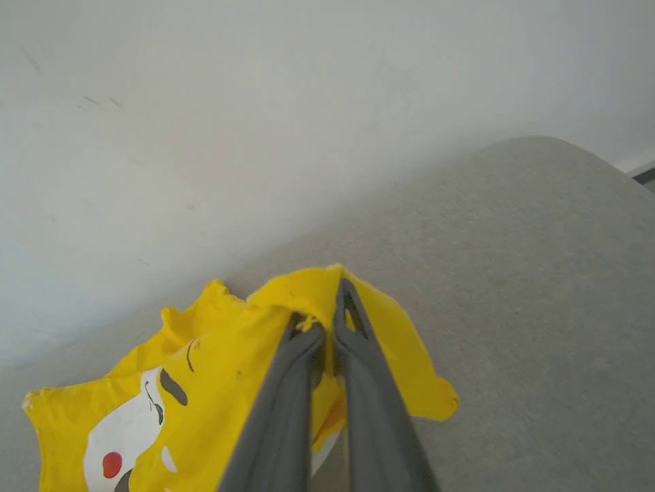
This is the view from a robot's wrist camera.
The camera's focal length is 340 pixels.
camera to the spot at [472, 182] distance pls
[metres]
Estimated at 0.373 metres.
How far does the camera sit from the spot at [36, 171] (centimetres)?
It's roughly 37.2 centimetres from the lens.
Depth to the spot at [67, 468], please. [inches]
Roughly 12.4 inches.
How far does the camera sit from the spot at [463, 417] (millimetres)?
Depth: 230 millimetres.
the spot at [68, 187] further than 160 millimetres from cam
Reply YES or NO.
YES
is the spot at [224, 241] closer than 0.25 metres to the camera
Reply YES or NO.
NO
